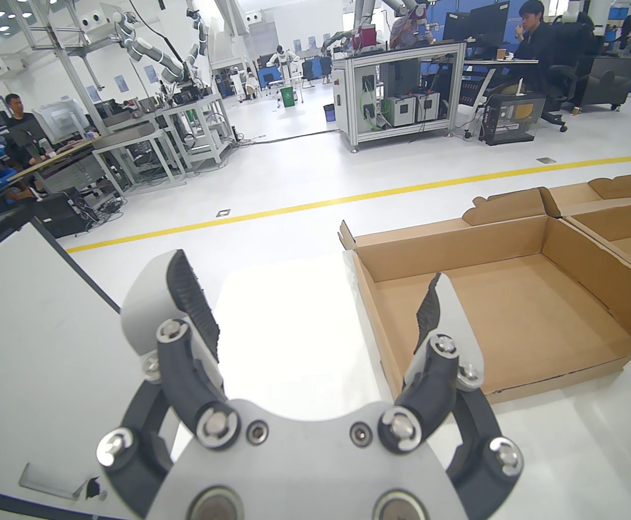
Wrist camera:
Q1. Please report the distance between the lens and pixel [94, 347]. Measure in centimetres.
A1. It's roughly 46.4 centimetres from the lens.

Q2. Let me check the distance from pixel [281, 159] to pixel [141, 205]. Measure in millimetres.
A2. Best guess: 1779 millimetres.

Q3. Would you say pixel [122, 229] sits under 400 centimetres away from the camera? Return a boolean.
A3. true

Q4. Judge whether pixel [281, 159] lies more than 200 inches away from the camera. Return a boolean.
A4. false

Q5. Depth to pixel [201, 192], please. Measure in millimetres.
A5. It's 2727 millimetres away.

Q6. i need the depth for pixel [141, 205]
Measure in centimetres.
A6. The camera is 273.8 centimetres from pixel [141, 205].

